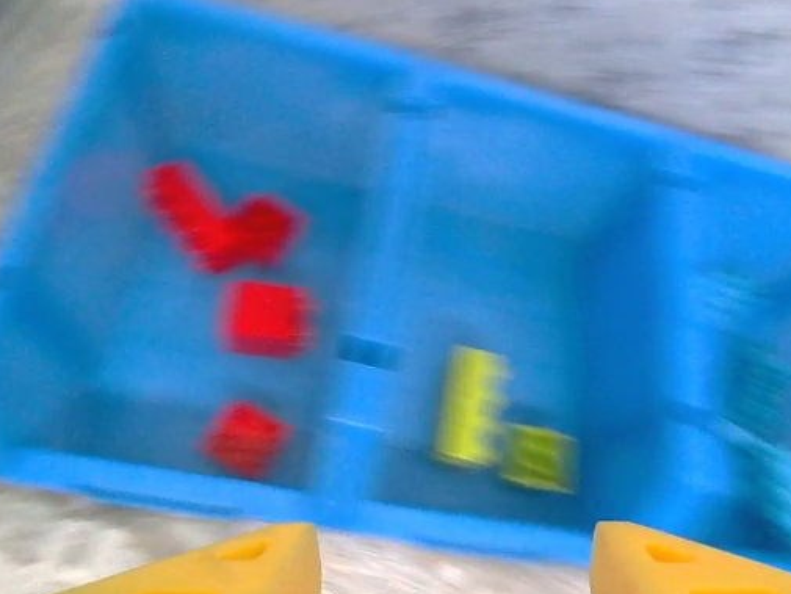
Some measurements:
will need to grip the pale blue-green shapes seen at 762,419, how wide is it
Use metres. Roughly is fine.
0.04 metres
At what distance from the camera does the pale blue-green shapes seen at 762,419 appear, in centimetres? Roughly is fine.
41 centimetres
